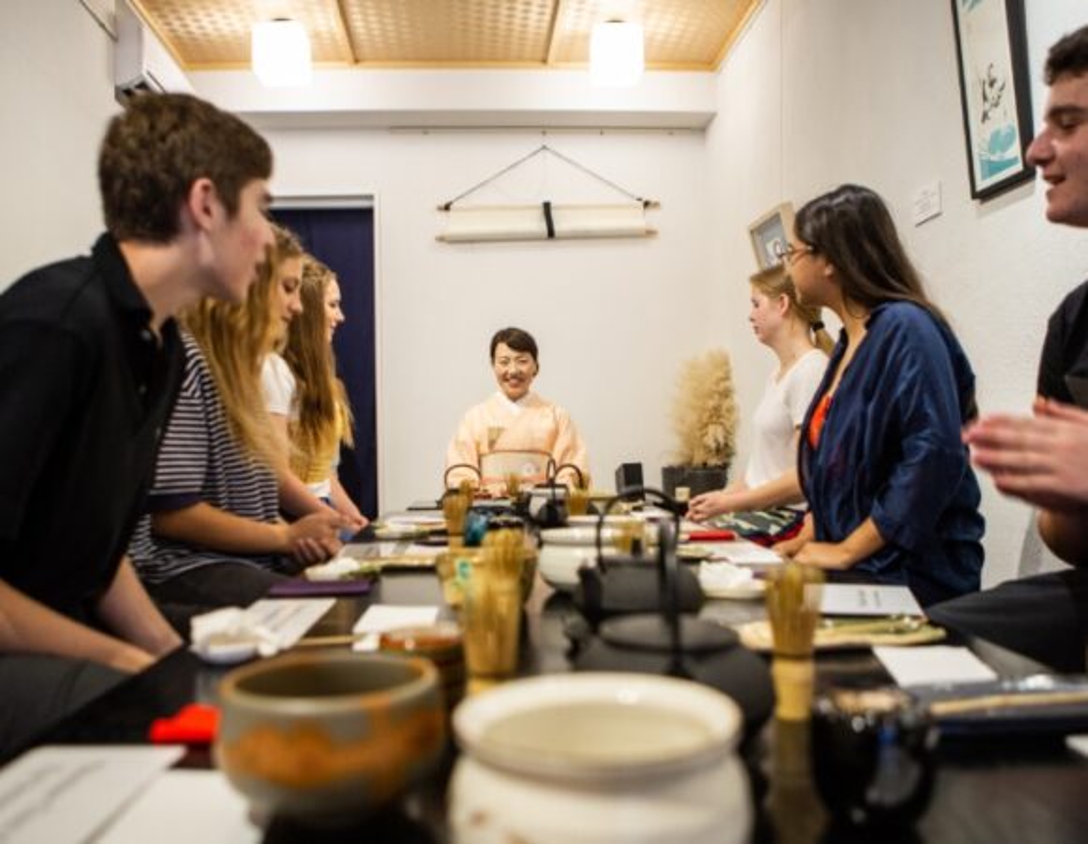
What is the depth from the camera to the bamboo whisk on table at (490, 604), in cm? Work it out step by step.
Edge pixels: (496, 530), (488, 680)
Physical span across the line of sight ≈ 12.5 cm
Span in pixels = √((496 − 488)² + (680 − 530)²) = 150 px
Focal length ≈ 900 px
Distance = focal length × physical span / span in pixels = 900 × 12.5 / 150 = 75.0 cm
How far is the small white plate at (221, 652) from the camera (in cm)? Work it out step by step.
Edge pixels: (194, 654), (258, 651)
Physical span across the line of sight ≈ 6.7 cm
Span in pixels = √((258 − 194)² + (654 − 651)²) = 64 px
Distance = focal length × physical span / span in pixels = 900 × 6.7 / 64 = 94.2 cm
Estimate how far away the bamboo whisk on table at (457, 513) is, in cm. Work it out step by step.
Edge pixels: (456, 488), (456, 547)
Physical span across the line of sight ≈ 12.3 cm
Span in pixels = 547 − 488 = 59 px
Distance = focal length × physical span / span in pixels = 900 × 12.3 / 59 = 187.6 cm
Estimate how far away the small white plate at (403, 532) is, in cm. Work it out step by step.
Edge pixels: (374, 532), (427, 532)
Physical span across the line of sight ≈ 12.5 cm
Span in pixels = 427 − 374 = 53 px
Distance = focal length × physical span / span in pixels = 900 × 12.5 / 53 = 212.3 cm
